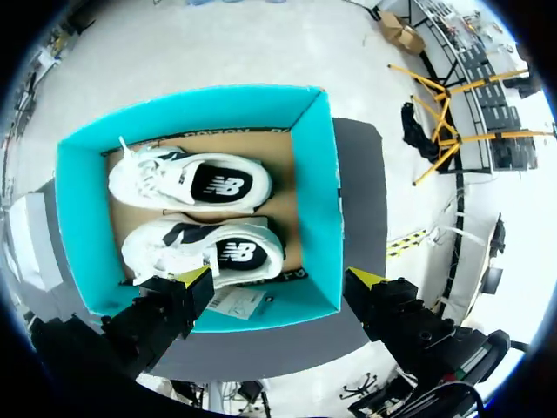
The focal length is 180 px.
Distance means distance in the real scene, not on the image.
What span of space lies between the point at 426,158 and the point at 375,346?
218.2 centimetres

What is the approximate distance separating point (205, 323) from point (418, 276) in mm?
2191

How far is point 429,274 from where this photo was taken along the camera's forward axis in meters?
1.57

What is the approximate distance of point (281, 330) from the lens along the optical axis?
14.54 inches

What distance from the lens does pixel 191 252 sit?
210 mm

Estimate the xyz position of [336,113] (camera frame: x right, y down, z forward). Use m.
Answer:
(0.403, -0.660, 1.168)

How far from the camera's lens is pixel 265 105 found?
0.21 m

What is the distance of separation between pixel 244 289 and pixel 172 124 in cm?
28.6

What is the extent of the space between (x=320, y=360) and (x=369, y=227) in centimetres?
44.3

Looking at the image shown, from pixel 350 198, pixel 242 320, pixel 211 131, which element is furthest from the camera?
pixel 350 198

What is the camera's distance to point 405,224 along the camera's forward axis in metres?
1.39

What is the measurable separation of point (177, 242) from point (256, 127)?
22.0 cm

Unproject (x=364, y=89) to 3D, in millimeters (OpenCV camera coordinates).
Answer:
(701, -970, 1200)

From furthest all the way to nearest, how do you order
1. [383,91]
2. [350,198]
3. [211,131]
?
[383,91]
[350,198]
[211,131]

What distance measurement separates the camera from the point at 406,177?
134.8 cm

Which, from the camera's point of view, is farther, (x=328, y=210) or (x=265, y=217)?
(x=265, y=217)

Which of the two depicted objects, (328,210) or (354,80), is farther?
(354,80)

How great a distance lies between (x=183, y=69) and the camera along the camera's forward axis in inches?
35.91

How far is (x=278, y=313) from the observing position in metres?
0.21

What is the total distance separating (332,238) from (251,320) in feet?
0.49

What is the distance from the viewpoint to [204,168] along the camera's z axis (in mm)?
265

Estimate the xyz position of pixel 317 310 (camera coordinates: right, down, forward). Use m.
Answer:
(0.050, 0.141, 0.216)

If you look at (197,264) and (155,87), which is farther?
(155,87)
